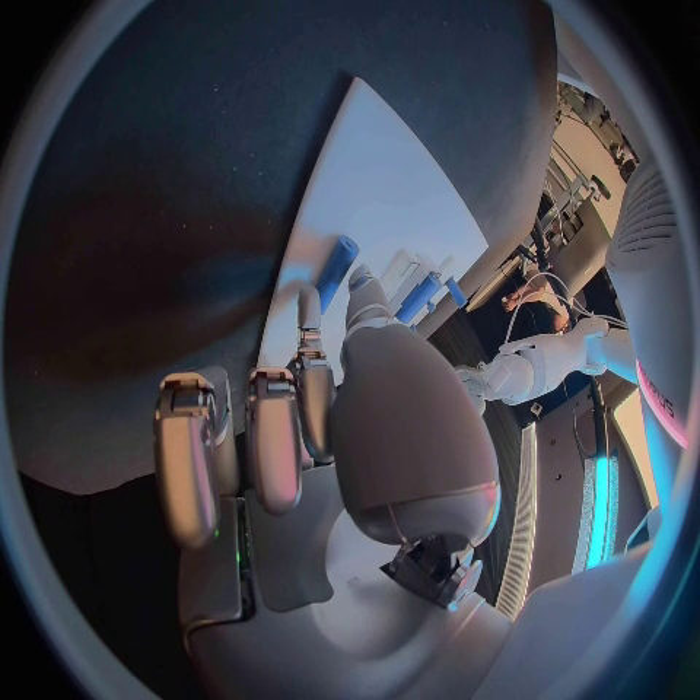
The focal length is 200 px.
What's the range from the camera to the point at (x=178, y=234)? approx. 2.4 inches
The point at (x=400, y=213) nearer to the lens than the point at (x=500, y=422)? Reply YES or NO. YES
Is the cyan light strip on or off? The cyan light strip is on.
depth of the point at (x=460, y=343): approx. 75.2 inches
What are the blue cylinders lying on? The white board
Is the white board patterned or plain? The white board has a plain surface.
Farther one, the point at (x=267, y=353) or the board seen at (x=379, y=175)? the point at (x=267, y=353)
